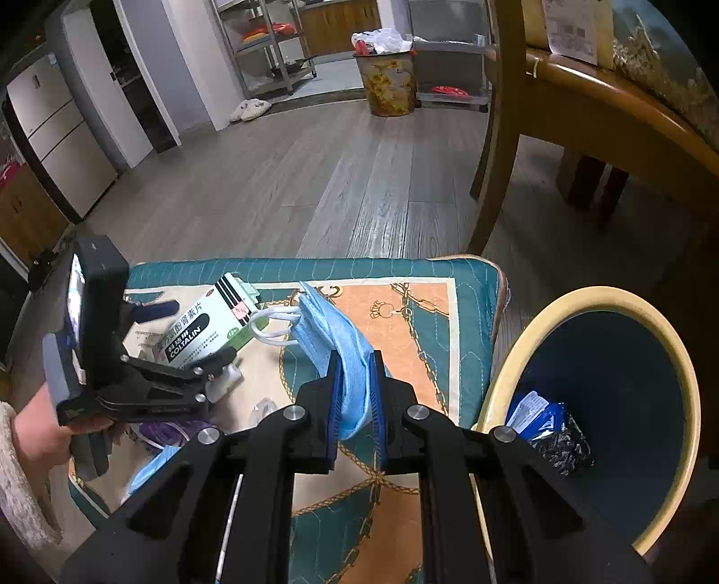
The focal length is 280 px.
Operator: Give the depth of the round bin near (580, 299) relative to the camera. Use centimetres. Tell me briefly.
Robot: Looks like 17.0 centimetres.
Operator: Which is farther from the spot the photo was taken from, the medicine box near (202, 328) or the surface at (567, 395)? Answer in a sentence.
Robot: I think the surface at (567, 395).
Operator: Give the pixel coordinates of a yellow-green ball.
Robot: I don't see a yellow-green ball.
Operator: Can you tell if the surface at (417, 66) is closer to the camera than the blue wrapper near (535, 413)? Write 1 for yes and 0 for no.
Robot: 0
